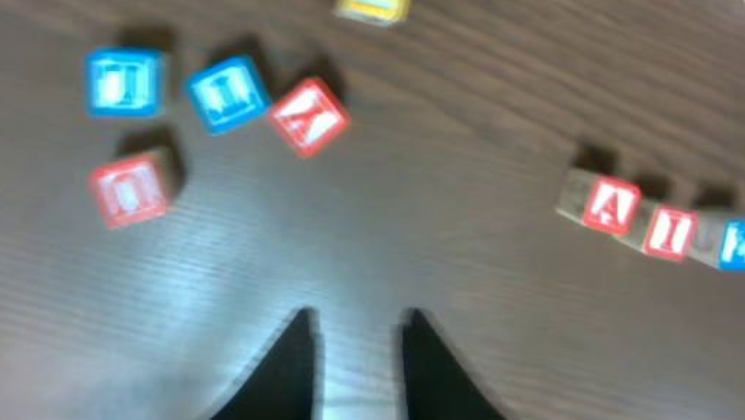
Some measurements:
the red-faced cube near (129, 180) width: 34 millimeters
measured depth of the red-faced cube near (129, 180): 233 millimeters
